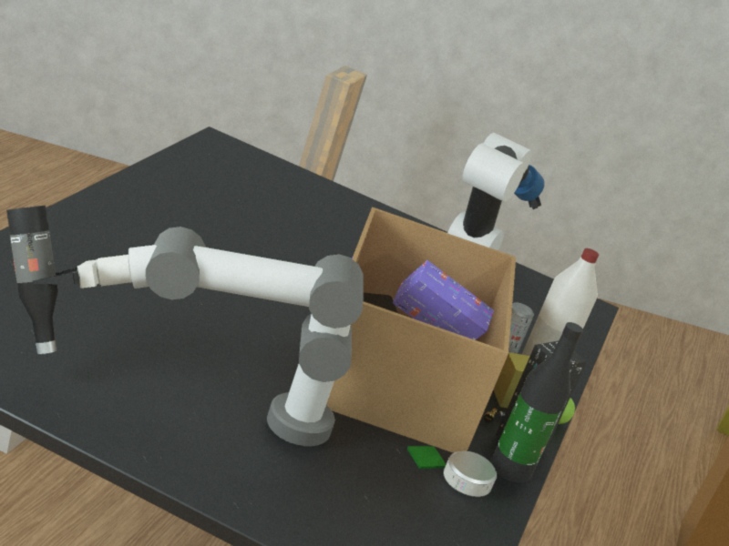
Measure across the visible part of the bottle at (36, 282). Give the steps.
Real size ≈ 23.1 cm
Opposite edges: (26, 207), (47, 352)
Size in the image = sqrt((47 - 26)^2 + (352 - 207)^2) = 147 px
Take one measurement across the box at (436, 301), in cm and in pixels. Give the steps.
Real size ≈ 17.8 cm
Opposite edges: (406, 278), (481, 335)
Size in the image = sqrt((481 - 406)^2 + (335 - 278)^2) = 94 px
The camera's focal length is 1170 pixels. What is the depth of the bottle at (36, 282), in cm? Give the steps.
Distance from the camera = focal length * real size / size in the image = 1170 * 23.1 / 147 = 183.9 cm
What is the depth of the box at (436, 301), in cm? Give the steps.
Distance from the camera = focal length * real size / size in the image = 1170 * 17.8 / 94 = 221.6 cm
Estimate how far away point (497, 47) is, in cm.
454.1
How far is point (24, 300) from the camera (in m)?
1.835
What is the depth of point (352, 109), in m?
3.740
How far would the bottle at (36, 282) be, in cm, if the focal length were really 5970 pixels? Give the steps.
Distance from the camera = focal length * real size / size in the image = 5970 * 23.1 / 147 = 938.1 cm
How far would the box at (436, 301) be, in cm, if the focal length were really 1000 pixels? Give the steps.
Distance from the camera = focal length * real size / size in the image = 1000 * 17.8 / 94 = 189.4 cm
